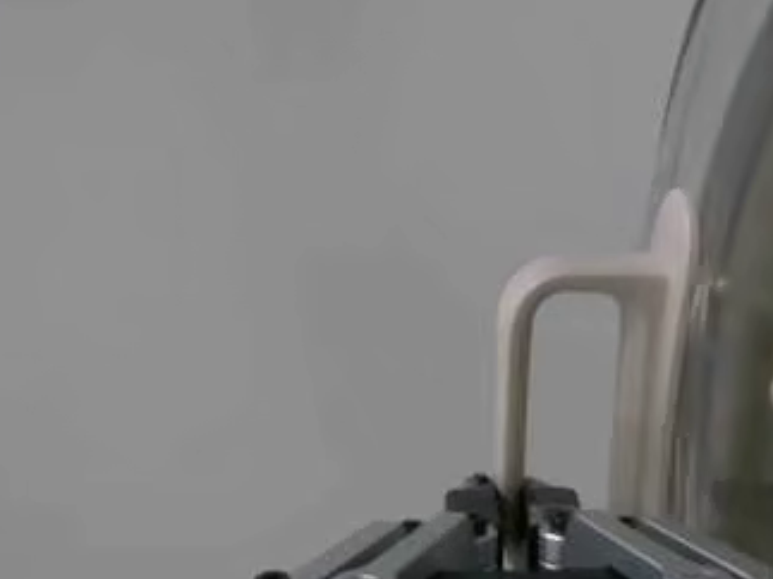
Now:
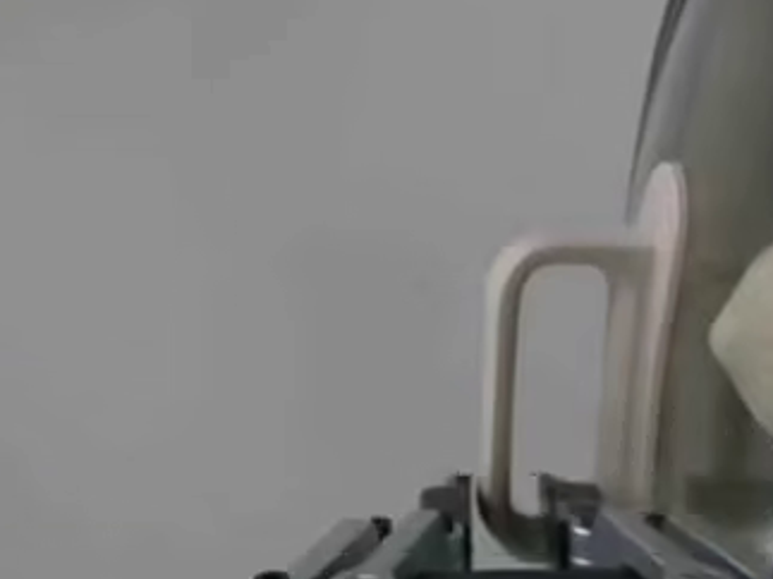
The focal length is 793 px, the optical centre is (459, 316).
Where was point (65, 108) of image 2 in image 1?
[122, 122]
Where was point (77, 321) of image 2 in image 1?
[117, 332]
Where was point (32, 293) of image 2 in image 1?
[75, 301]
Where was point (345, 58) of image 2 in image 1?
[403, 89]
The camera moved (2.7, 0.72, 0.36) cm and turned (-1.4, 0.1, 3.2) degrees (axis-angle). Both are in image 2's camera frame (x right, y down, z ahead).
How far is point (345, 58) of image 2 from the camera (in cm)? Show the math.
Same point in image 1: (403, 89)
Lens distortion: small
Without the rotation = (403, 89) rotated by (1.4, -0.1, -3.2) degrees = (388, 71)
Disparity in x = 388 − 345 = 43 px
Pixels from centre = 388 − 459 = -71 px
Depth = (focal length × move right − pixels from centre × move ahead) ÷ disparity = (793 × 2.7 − (-71) × 0.36) ÷ 43 = (2141.1 − (-25.56)) ÷ 43 = 2166.66 ÷ 43 = 50.4 cm
